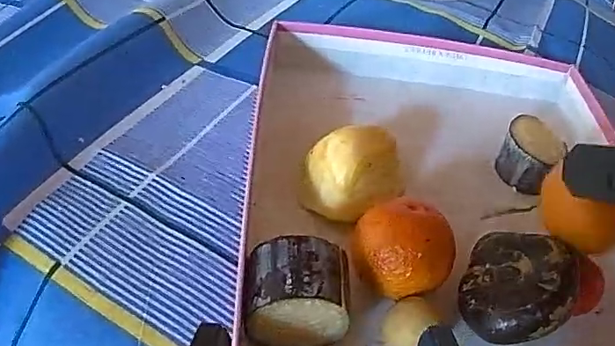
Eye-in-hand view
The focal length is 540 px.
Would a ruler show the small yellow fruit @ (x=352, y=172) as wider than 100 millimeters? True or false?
False.
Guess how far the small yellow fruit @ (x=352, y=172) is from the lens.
Roughly 21.8 centimeters.
